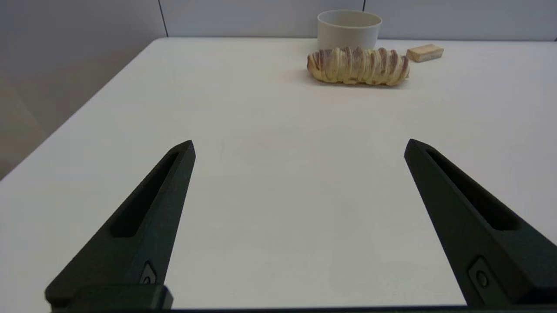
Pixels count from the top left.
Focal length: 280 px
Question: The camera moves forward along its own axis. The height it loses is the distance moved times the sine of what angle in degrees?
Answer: 41°.

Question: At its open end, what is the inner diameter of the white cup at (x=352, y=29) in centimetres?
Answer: 10 cm.

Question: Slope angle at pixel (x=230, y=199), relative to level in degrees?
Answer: 0°.

